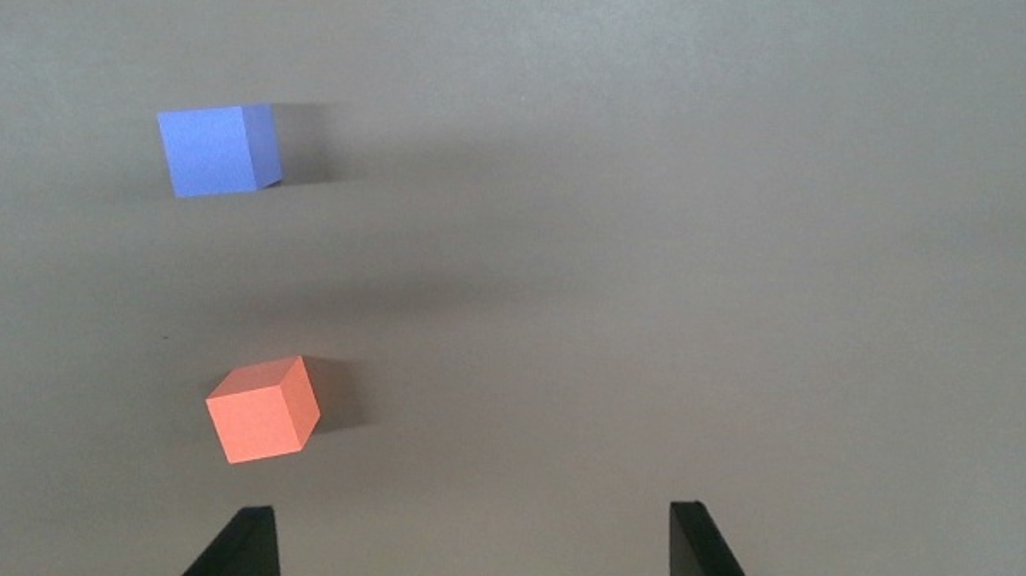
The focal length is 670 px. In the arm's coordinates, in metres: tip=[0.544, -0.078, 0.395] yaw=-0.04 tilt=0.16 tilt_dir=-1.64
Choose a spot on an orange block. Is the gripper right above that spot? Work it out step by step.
Orange block: at (263, 408)
Where the gripper would land: (501, 213)
Gap right in the picture ≈ -0.190 m
Gap up in the picture ≈ -0.142 m
Picture right, in the arm's axes = (cos(yaw), sin(yaw)) = (cos(-0.04), sin(-0.04)) = (0.999, -0.040)
Picture up, in the arm's axes = (-sin(yaw), cos(yaw)) = (0.040, 0.999)
Move = gap right × picture right + gap up × picture up = -0.190 × (0.999, -0.040) + (-0.142) × (0.040, 0.999) = (-0.195, -0.134) m
Goal = tip + move = (0.544, -0.078) + (-0.195, -0.134) = (0.349, -0.212) m
Length of the move = √((-0.195)² + (-0.134)²) = 0.237 m
Lined up (within 0.02 m)? 0.237 ≥ 0.02, so no
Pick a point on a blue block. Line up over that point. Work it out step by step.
Blue block: at (222, 148)
Where the gripper would land: (501, 213)
Gap right in the picture ≈ -0.194 m
Gap up in the picture ≈ 0.062 m
Picture right, in the arm's axes = (cos(yaw), sin(yaw)) = (cos(-0.04), sin(-0.04)) = (0.999, -0.040)
Picture up, in the arm's axes = (-sin(yaw), cos(yaw)) = (0.040, 0.999)
Move = gap right × picture right + gap up × picture up = -0.194 × (0.999, -0.040) + 0.062 × (0.040, 0.999) = (-0.191, 0.070) m
Goal = tip + move = (0.544, -0.078) + (-0.191, 0.070) = (0.353, -0.008) m
Length of the move = √((-0.191)² + 0.070²) = 0.203 m
Already lined up (within 0.02 m)? 0.203 ≥ 0.02, so no
